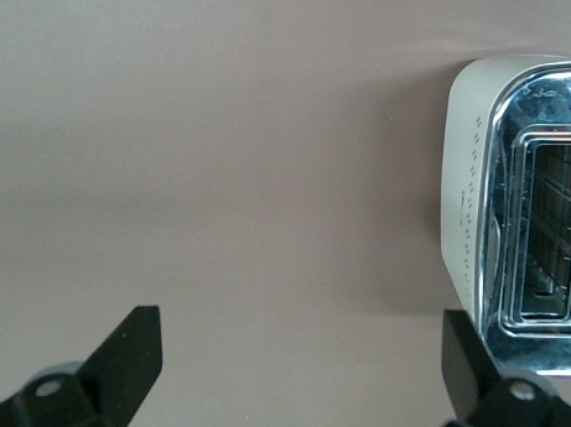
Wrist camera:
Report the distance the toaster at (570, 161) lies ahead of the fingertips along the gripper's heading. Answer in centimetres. 19.5 cm
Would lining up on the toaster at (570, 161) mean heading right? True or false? True
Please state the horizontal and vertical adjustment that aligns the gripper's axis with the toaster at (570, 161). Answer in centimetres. Right 18.6 cm, up 2.6 cm
